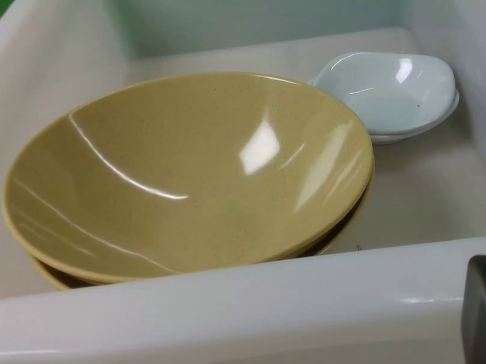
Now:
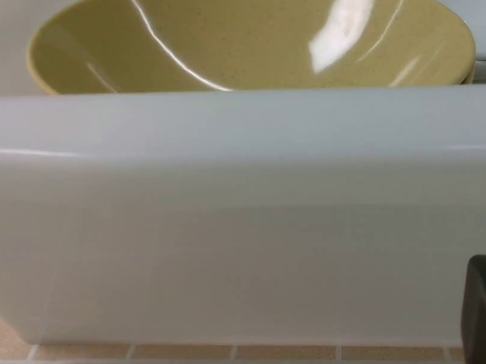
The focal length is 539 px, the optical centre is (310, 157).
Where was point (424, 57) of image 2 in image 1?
[335, 156]
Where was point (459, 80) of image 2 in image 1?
[359, 198]
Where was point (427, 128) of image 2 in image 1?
[321, 302]
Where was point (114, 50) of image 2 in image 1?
[69, 180]
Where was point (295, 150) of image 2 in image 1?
[231, 333]
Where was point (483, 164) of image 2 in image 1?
[361, 324]
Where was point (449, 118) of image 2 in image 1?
[336, 290]
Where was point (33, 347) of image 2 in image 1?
out of view
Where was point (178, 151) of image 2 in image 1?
[146, 346]
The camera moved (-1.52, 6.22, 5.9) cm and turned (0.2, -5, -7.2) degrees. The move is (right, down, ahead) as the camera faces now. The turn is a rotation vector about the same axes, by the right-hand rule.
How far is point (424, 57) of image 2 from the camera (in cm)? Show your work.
Same point in image 1: (335, 156)
Lens distortion: small
Without the rotation = (335, 156) rotated by (-0.2, 5, 7.2) degrees = (382, 164)
Parallax in y = 164 − 57 = 107 px
Pixels from centre = 164 − 157 = 7 px
Depth = (focal length × move down − pixels from centre × move ahead) / parallax = (539 × 6.22 − 7 × 5.9) / 107 = (3352.58 − 41.3) / 107 = 3311.28 / 107 = 30.9 cm
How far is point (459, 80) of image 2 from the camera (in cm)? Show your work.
Same point in image 1: (359, 198)
Lens distortion: small
Without the rotation = (359, 198) rotated by (-0.2, 5, 7.2) degrees = (401, 209)
Parallax in y = 209 − 80 = 129 px
Pixels from centre = 209 − 157 = 52 px
Depth = (focal length × move down − pixels from centre × move ahead) / parallax = (539 × 6.22 − 52 × 5.9) / 129 = (3352.58 − 306.8) / 129 = 3045.78 / 129 = 23.6 cm
